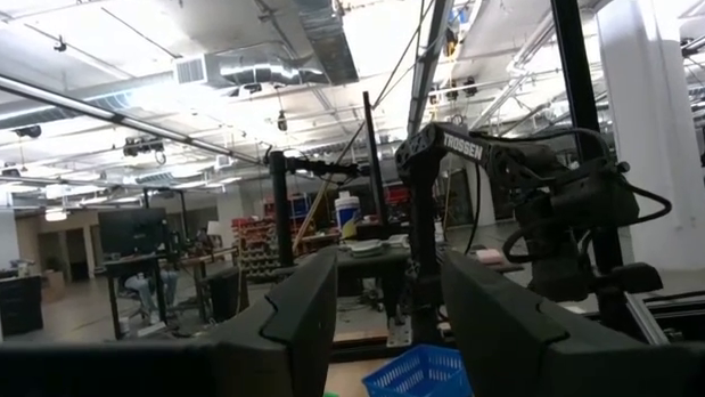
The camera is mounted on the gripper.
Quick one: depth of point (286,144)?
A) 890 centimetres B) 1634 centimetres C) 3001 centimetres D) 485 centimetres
D
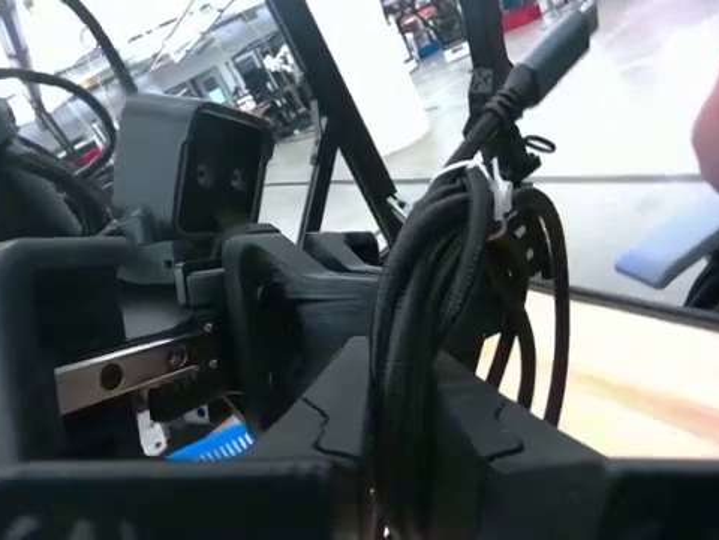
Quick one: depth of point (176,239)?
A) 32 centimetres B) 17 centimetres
B
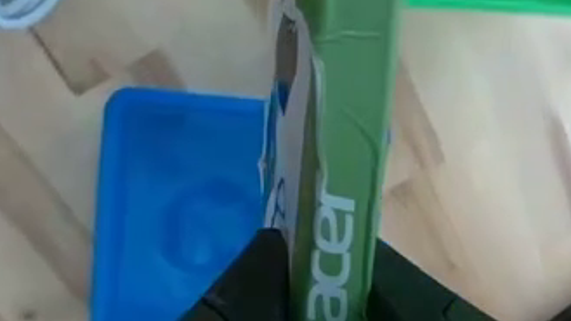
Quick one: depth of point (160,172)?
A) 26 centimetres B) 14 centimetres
A
